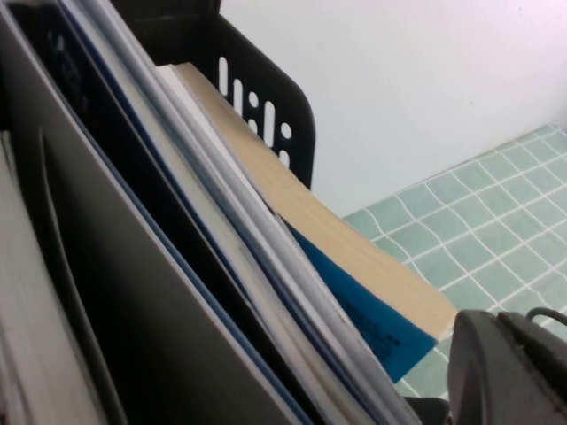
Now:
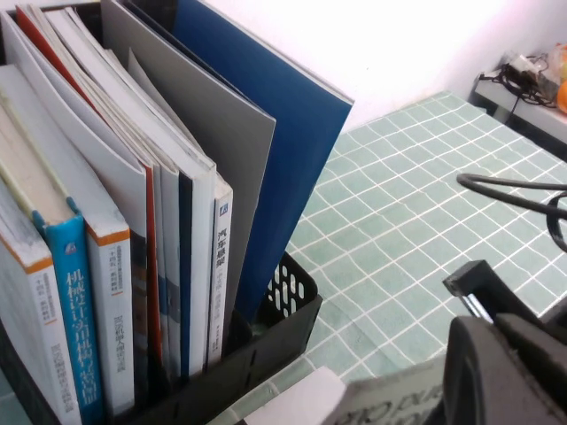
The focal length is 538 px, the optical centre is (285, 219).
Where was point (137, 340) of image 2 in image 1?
out of view
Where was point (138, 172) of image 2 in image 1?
out of view
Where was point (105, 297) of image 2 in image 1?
out of view
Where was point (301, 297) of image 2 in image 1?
out of view
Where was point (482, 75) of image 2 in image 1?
out of view
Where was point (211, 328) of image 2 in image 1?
out of view
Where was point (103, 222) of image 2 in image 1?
out of view
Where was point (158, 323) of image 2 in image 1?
out of view
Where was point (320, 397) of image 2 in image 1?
out of view
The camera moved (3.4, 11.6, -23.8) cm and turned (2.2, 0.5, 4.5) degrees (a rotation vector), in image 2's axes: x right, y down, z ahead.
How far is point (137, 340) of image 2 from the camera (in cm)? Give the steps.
In image 1: out of view, so can't triangulate
Depth by eye ≈ 37.9 cm
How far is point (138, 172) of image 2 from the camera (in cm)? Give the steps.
In image 1: out of view, so can't triangulate
Depth by eye ≈ 28.3 cm
